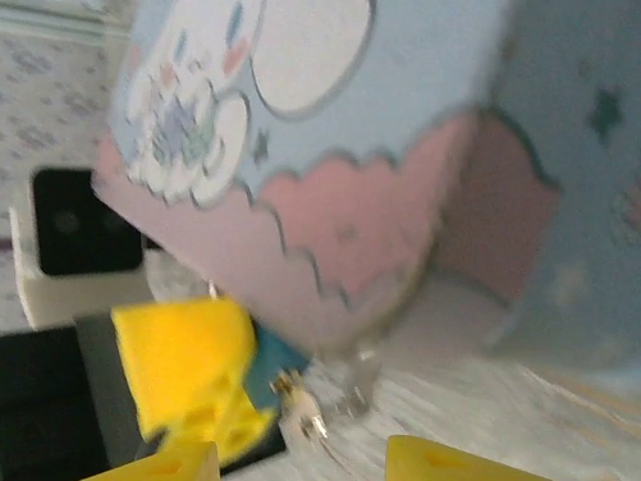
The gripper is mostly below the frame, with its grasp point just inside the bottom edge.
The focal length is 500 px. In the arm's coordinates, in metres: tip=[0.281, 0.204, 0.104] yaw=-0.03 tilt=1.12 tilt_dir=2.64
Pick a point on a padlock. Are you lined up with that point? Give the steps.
Padlock: at (273, 362)
Spot straight below the gripper: (587, 397)
Gap right in the picture ≈ -0.026 m
Gap up in the picture ≈ 0.014 m
Picture right, in the arm's axes = (cos(yaw), sin(yaw)) = (cos(-0.03), sin(-0.03)) = (1.000, -0.030)
Picture up, in the arm's axes = (-sin(yaw), cos(yaw)) = (0.030, 1.000)
Move = gap right · picture right + gap up · picture up = -0.026 · (1.000, -0.030) + 0.014 · (0.030, 1.000) = (-0.026, 0.015) m
Target = tip + move = (0.281, 0.204) + (-0.026, 0.015) = (0.255, 0.219) m
Distance to move = √((-0.026)² + 0.015²) = 0.030 m
Lined up (within 0.02 m)? 0.030 ≥ 0.02, so no
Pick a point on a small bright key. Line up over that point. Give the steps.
Small bright key: at (302, 415)
Spot straight below the gripper: (587, 397)
Gap right in the picture ≈ -0.027 m
Gap up in the picture ≈ -0.001 m
Picture right, in the arm's axes = (cos(yaw), sin(yaw)) = (cos(-0.03), sin(-0.03)) = (1.000, -0.030)
Picture up, in the arm's axes = (-sin(yaw), cos(yaw)) = (0.030, 1.000)
Move = gap right · picture right + gap up · picture up = -0.027 · (1.000, -0.030) + (-0.001) · (0.030, 1.000) = (-0.027, 0.000) m
Target = tip + move = (0.281, 0.204) + (-0.027, 0.000) = (0.254, 0.204) m
Distance to move = √((-0.027)² + 0.000²) = 0.027 m
Lined up to begin with (within 0.02 m)? 0.027 ≥ 0.02, so no
